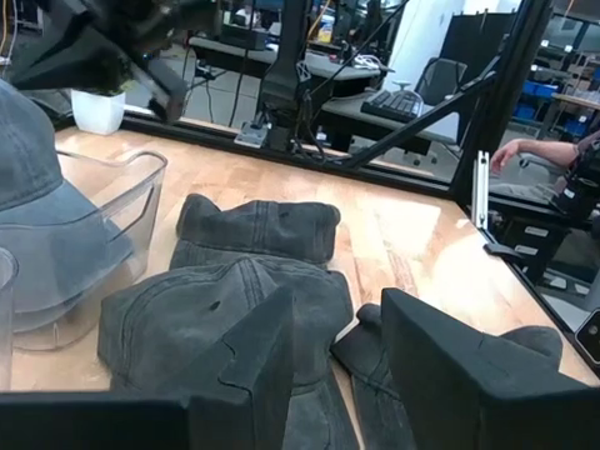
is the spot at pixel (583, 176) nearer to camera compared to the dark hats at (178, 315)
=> No.
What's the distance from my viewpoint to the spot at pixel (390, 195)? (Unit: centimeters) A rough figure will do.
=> 74 centimeters.
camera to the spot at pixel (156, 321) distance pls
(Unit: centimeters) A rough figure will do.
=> 24 centimeters.
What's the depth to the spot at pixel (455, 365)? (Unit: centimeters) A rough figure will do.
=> 7 centimeters.
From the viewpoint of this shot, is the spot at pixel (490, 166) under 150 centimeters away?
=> Yes.
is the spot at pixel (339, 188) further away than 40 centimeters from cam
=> Yes.
